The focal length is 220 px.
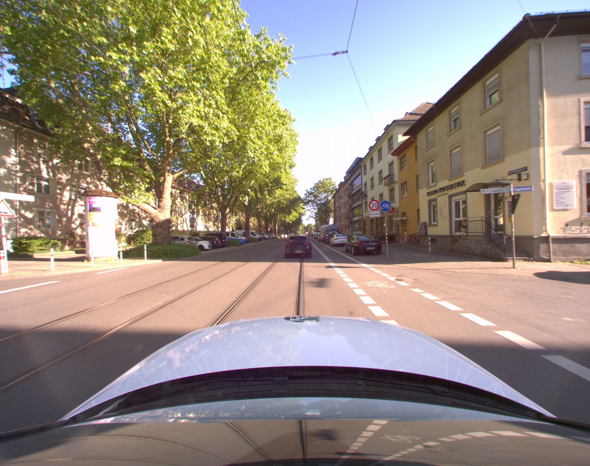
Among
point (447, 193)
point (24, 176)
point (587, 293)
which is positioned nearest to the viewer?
point (587, 293)

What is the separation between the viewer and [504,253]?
984 cm

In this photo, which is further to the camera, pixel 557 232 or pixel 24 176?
pixel 24 176

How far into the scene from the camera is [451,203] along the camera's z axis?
48.7 ft

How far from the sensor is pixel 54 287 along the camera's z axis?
6.81 m

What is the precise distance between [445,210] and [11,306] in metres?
20.1

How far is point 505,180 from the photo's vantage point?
420 inches

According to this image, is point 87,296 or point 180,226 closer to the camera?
point 87,296

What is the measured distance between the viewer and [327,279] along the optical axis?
7.28 metres

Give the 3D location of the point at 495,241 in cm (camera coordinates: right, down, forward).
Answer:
(932, 47, 1048)

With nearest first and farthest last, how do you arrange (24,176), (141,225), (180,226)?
(24,176), (141,225), (180,226)

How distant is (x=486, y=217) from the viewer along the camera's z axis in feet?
39.3

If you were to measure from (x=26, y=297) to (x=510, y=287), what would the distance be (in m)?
12.8

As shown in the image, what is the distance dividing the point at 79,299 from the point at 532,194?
1656 cm

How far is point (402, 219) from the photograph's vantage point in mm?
23619

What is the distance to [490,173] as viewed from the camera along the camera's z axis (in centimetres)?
1163

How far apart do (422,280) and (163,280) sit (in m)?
8.59

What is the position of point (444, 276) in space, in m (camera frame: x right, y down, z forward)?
(5.07, 1.53, 7.70)

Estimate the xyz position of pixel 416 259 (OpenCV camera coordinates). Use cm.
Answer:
(595, 141, 1120)

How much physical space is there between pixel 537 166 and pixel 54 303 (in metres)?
17.3

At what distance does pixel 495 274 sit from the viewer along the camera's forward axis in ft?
26.3

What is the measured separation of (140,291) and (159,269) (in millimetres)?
4102

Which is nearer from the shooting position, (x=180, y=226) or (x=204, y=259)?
(x=204, y=259)
